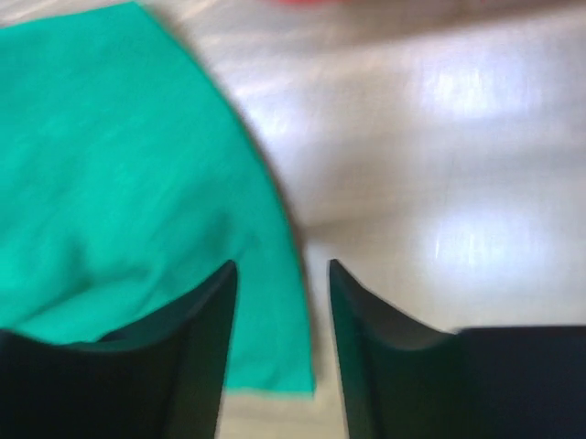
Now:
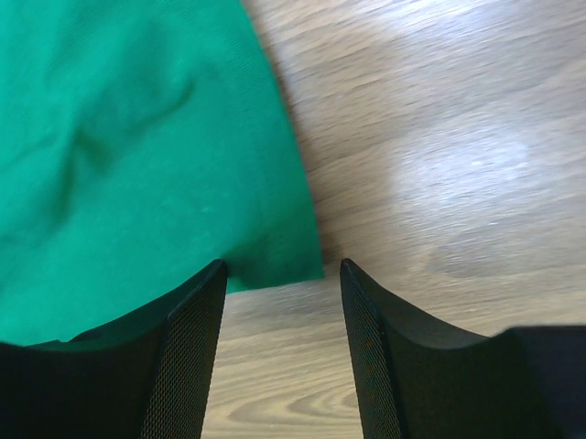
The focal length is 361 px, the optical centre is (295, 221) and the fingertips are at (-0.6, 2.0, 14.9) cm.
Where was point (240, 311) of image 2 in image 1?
[244, 407]
